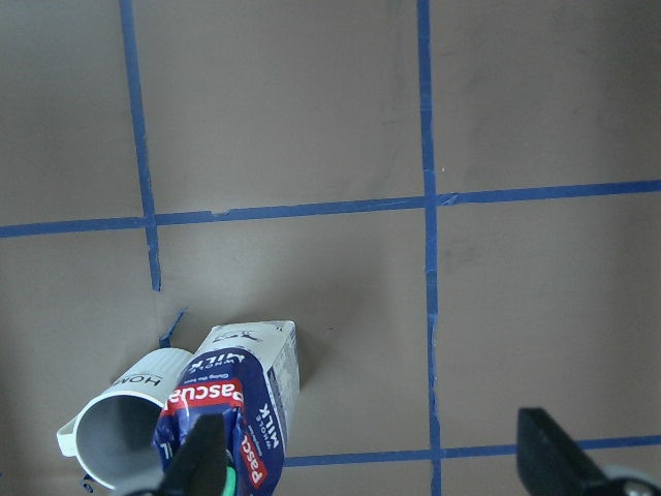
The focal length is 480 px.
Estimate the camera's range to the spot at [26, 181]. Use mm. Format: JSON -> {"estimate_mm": 414}
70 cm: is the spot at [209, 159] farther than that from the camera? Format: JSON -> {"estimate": false}
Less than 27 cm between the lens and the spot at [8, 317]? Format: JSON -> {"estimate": false}
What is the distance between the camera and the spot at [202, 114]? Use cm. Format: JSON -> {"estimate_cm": 40.4}
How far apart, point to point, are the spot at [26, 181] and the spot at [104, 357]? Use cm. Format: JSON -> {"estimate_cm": 16.9}
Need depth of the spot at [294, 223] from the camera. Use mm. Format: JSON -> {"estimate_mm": 418}
